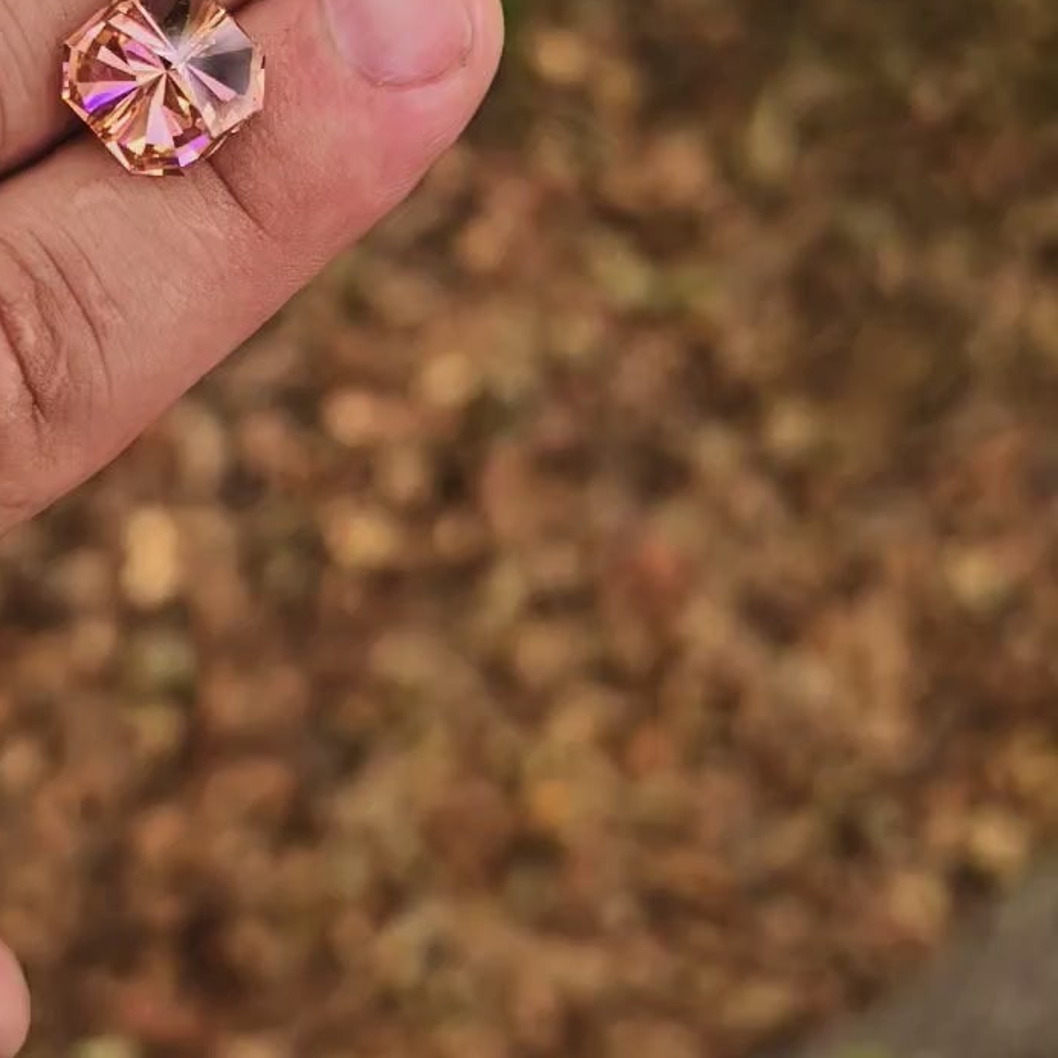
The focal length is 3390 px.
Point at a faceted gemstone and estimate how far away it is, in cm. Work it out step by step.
Pixel: (161, 75)
Edge pixels: (96, 139), (229, 14)
Size in pixels = √((229 − 96)² + (139 − 14)²) = 183 px
Actual size ≈ 1.3 cm
Distance = focal length × actual size ÷ size in pixels = 3390 × 1.3 ÷ 183 = 24.1 cm
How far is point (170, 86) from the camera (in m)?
0.241
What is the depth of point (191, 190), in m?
0.244
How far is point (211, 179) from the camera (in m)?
0.243
